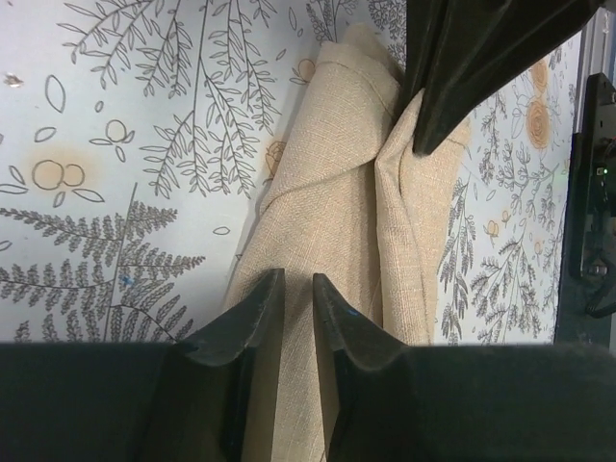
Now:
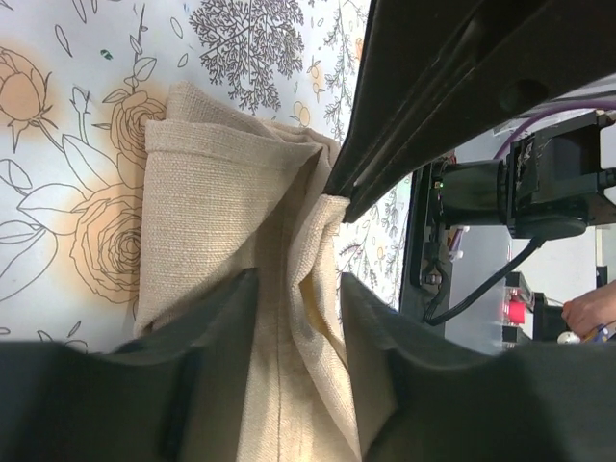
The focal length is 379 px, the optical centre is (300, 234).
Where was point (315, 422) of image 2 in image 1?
hidden
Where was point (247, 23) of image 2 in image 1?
hidden
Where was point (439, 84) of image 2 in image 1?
moved
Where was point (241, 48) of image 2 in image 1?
hidden
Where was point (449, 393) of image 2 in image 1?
on the gripper
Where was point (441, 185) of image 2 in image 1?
[605, 171]
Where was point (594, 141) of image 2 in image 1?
out of view
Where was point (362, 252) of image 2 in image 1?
[520, 249]
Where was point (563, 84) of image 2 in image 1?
moved
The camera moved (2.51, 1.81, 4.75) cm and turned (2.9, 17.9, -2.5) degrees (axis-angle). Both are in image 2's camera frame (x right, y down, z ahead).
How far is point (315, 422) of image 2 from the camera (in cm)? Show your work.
Match in image 1: hidden, so can't triangulate
Depth ~ 19.7 cm
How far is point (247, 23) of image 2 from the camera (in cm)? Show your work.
Match in image 1: hidden, so can't triangulate
Depth ~ 17.5 cm
